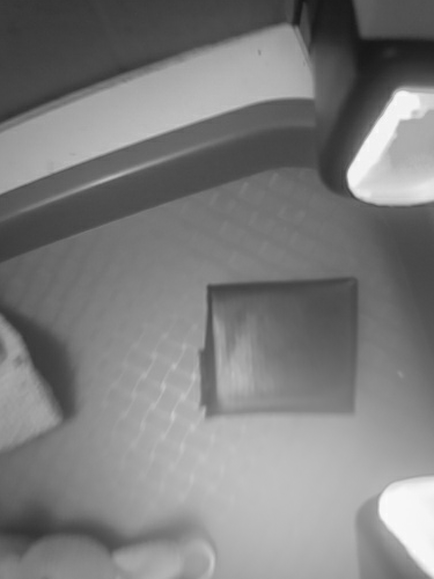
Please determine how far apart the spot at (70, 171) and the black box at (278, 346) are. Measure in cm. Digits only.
9.6
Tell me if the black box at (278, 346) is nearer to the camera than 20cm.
yes
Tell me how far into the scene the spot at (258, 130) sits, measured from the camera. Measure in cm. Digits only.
13.9
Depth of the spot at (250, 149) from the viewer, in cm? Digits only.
14.3
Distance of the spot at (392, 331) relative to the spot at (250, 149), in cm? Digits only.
8.4
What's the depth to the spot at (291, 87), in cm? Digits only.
15.8
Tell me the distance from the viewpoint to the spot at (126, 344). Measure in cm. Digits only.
14.3
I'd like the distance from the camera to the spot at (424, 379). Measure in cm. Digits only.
13.0
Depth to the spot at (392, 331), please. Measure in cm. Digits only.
13.4
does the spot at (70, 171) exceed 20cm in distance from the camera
no
